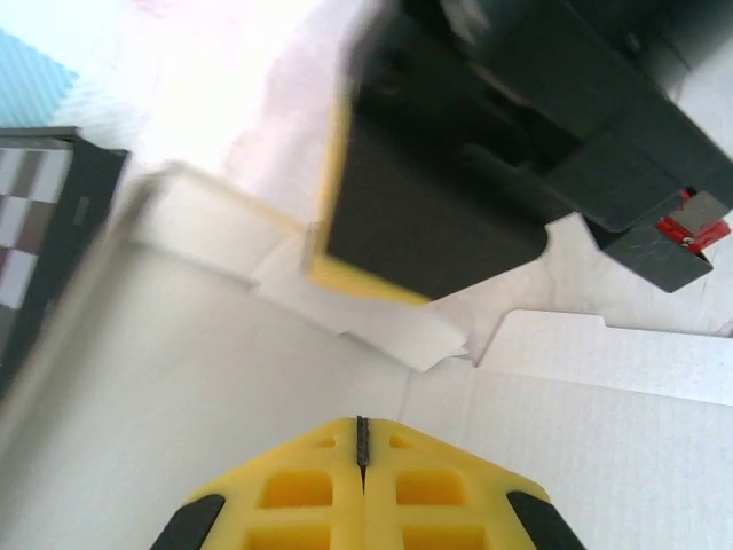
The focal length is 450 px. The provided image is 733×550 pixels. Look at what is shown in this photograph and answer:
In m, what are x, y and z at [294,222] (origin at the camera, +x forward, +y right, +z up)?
(0.137, -0.020, 0.016)

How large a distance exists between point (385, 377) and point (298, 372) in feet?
0.144

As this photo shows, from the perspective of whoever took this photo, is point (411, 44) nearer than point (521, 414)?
Yes

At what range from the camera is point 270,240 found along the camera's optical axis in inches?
5.27

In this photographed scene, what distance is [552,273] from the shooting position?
0.585 feet

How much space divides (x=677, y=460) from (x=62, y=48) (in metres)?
0.549

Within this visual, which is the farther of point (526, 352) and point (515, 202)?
point (526, 352)

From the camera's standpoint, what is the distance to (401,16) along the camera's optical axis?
7.5cm

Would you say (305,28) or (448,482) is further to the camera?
(305,28)

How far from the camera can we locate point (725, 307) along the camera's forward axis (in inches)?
5.84

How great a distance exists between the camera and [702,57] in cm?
7.6

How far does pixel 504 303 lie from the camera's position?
0.608 feet

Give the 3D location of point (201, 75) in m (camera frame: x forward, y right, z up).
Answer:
(0.333, -0.119, 0.150)

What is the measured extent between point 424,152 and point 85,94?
0.453 m

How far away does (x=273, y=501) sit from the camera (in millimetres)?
70

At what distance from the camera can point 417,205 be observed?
0.322 feet

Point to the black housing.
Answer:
[481,172]

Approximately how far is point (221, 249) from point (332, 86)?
0.547 ft
